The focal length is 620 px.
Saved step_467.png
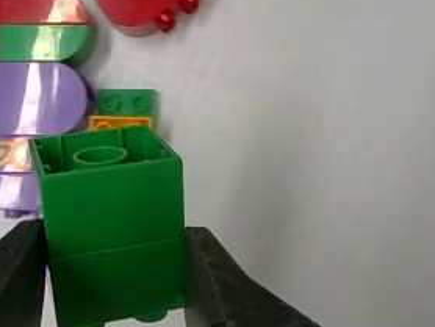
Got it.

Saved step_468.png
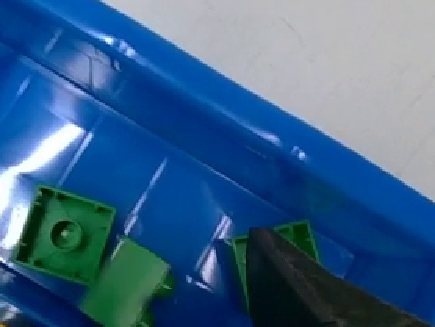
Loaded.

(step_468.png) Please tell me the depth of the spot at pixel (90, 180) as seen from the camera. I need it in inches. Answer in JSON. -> {"value_in": 10.0}
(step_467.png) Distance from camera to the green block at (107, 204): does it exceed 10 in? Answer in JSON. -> {"value": false}
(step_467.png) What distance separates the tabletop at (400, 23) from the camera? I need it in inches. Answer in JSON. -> {"value_in": 13.5}
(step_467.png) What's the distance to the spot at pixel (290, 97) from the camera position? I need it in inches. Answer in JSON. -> {"value_in": 13.5}
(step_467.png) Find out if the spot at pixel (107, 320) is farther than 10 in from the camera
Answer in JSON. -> {"value": false}
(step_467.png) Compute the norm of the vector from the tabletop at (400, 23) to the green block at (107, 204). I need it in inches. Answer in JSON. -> {"value_in": 10.1}
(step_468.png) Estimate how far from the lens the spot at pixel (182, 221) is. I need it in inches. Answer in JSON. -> {"value_in": 10.1}
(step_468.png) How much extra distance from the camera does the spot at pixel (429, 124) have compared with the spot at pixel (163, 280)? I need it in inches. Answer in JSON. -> {"value_in": 1.9}
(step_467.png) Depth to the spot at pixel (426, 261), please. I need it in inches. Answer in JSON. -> {"value_in": 13.6}
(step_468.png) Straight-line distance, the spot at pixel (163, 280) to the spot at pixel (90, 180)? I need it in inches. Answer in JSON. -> {"value_in": 2.1}
